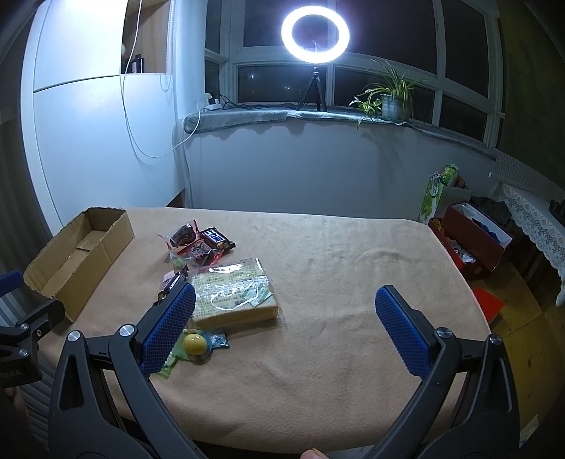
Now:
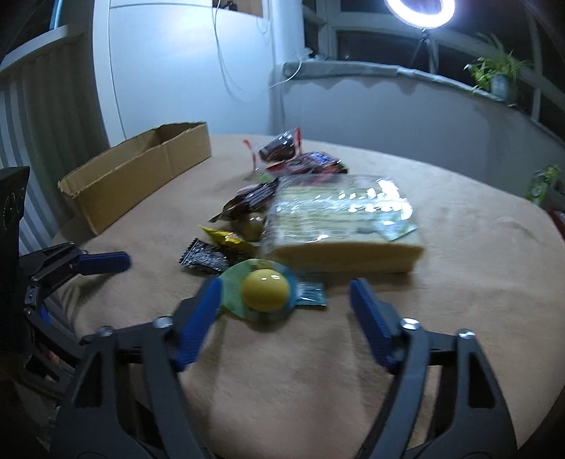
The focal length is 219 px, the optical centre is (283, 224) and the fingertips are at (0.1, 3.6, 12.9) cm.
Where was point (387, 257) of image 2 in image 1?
[256, 314]
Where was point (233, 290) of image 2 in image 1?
[179, 347]
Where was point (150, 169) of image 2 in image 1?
[95, 264]
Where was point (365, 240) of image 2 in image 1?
[240, 309]
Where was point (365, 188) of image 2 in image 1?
[239, 273]
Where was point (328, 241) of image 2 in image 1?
[220, 314]
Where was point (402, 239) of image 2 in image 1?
[262, 304]
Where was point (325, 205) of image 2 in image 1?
[216, 291]
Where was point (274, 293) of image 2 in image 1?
[199, 345]
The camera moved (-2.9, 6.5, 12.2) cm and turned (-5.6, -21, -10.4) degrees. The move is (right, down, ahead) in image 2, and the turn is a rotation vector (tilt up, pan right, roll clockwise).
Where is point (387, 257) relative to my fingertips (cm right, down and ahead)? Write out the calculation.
In image 1: (256, 314)
Lens distortion: too large to triangulate
Depth ~ 13.6 cm
Right of the camera ~ 7.2 cm
Down from the camera ~ 2.3 cm
From the fingertips = (right, down, depth) - fingertips = (7.2, 2.3, 13.6) - (0.1, 3.6, 12.9) = (7.1, -1.3, 0.7) cm
Between the fingers? no
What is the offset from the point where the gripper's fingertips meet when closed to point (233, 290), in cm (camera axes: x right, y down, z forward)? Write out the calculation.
In image 1: (179, 347)
Lens distortion: too large to triangulate
Depth ~ 13.4 cm
Right of the camera ~ -3.2 cm
Down from the camera ~ 4.3 cm
From the fingertips = (right, down, depth) - fingertips = (-3.2, 4.3, 13.4) - (0.1, 3.6, 12.9) = (-3.3, 0.7, 0.5) cm
Between the fingers? maybe
